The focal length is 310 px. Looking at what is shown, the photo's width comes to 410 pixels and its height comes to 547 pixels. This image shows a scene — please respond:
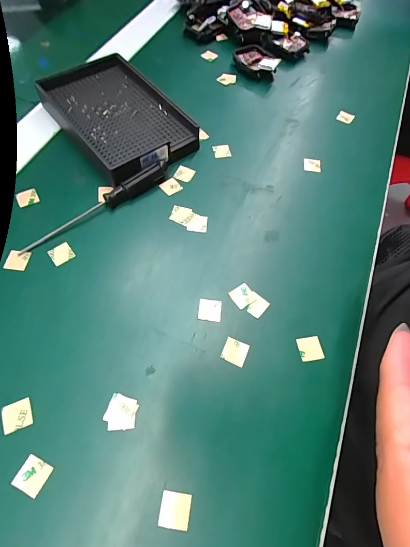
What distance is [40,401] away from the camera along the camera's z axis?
184 millimetres

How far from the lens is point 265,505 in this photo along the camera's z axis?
16.6cm

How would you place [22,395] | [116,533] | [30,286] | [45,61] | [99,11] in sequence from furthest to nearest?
1. [45,61]
2. [99,11]
3. [30,286]
4. [22,395]
5. [116,533]

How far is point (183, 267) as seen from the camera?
0.231 m

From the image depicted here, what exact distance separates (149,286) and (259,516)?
0.489ft

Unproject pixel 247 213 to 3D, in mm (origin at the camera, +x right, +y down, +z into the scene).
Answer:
(35, -50, 258)

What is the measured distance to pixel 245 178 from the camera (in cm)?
27.3

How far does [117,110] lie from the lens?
0.286 m

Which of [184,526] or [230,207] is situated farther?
[230,207]

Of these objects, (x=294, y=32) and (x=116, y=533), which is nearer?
(x=116, y=533)

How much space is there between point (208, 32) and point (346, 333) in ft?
1.225

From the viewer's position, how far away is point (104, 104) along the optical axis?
29.0cm

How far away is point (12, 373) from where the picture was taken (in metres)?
0.188

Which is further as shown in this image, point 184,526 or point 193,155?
point 193,155

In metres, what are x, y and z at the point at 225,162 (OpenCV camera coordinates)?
(0.019, -0.100, 0.282)

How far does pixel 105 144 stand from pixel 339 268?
0.218 meters

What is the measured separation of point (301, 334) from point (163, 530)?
135 mm

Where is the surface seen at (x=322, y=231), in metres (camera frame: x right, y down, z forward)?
(0.097, -0.035, 0.256)

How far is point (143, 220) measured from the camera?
0.812 feet

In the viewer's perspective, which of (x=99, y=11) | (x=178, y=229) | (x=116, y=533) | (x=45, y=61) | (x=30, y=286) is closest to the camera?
(x=116, y=533)

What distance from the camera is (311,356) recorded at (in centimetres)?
20.4

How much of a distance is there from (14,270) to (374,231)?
10.95 inches

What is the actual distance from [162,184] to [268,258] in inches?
4.34
